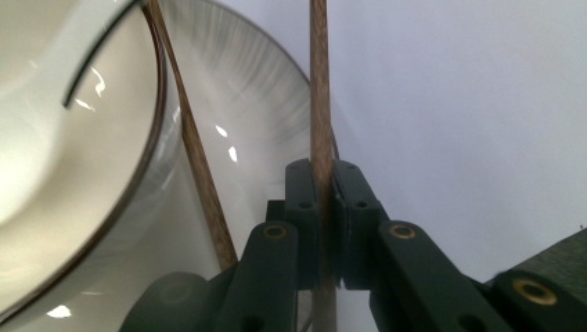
Distance between the spot at pixel (371,75) and the spot at pixel (465,262) please
Give it in centimetres. Round it. Reply in plain English.
=> The estimated distance from the spot at pixel (465,262) to the spot at pixel (371,75) is 11 cm.
Quick one: depth of the spot at pixel (371,75)? Give it in centimetres. Round it. Reply in plain English.
=> The spot at pixel (371,75) lies at roughly 17 cm from the camera.
For this image, is the spot at pixel (465,262) less than 20 cm away from the camera? Reply YES or NO.
=> YES
